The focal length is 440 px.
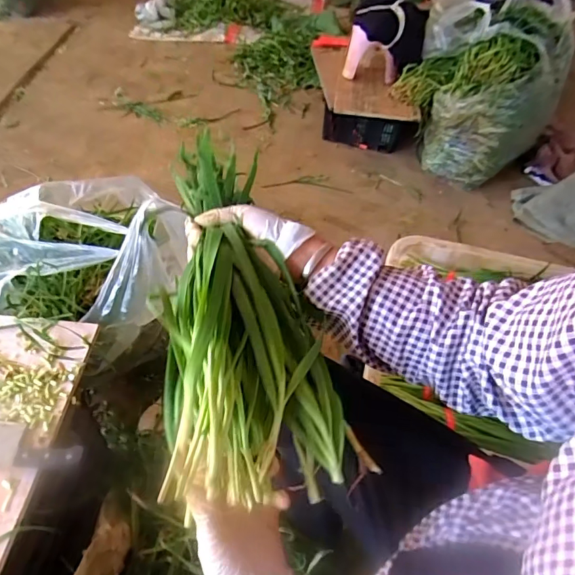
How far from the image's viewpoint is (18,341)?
0.719m

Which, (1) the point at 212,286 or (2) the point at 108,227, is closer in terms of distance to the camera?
(1) the point at 212,286

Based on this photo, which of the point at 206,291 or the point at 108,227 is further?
the point at 108,227

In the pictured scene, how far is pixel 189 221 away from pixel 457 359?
0.327 m

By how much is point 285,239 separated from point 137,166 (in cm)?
160.6

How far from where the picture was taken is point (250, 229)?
49.5cm

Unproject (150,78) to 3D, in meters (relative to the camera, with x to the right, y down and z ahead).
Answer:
(-0.823, -1.204, 2.609)

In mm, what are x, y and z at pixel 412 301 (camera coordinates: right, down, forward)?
(119, 17, 450)

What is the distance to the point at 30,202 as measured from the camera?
938mm

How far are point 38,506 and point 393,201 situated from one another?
1.631m

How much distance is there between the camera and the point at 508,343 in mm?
374

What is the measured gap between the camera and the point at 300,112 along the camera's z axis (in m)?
2.518

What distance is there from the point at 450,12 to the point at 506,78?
1.356 ft

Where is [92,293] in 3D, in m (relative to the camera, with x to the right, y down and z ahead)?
(-0.439, 0.016, 0.936)

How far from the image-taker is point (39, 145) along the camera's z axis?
192.1cm

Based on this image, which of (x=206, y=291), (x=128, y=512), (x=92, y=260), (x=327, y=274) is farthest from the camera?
(x=92, y=260)

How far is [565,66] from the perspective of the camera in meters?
1.960

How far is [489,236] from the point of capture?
70.44 inches

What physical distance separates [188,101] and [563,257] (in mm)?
1918

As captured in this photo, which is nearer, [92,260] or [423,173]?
[92,260]

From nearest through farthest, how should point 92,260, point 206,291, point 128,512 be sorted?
point 206,291 → point 128,512 → point 92,260

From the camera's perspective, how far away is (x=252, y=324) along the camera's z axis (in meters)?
0.400

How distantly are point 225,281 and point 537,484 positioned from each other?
34.7 centimetres
